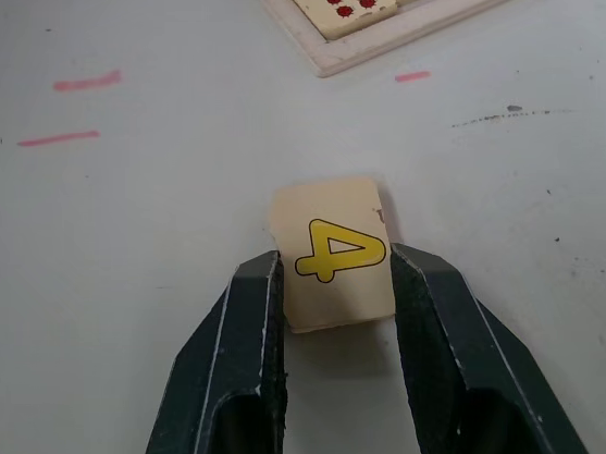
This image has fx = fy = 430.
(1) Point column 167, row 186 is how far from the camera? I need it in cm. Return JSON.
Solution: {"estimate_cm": 11.4}
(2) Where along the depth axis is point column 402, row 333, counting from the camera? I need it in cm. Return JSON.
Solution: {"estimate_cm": 9.0}
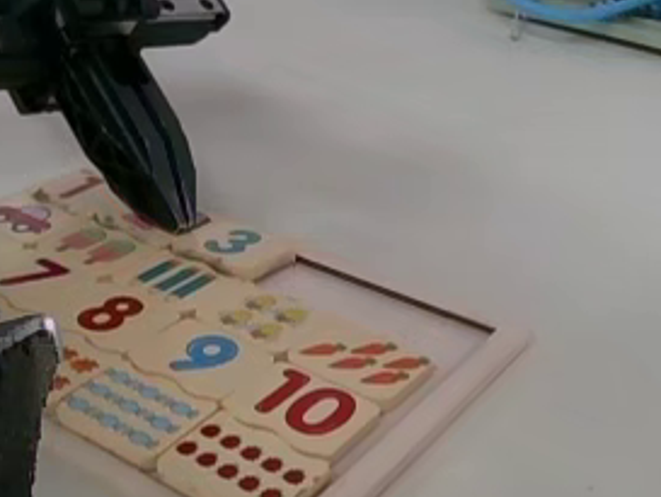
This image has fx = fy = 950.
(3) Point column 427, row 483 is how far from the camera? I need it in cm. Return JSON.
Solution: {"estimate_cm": 22.8}
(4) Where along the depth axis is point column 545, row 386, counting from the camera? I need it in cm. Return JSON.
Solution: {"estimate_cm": 26.5}
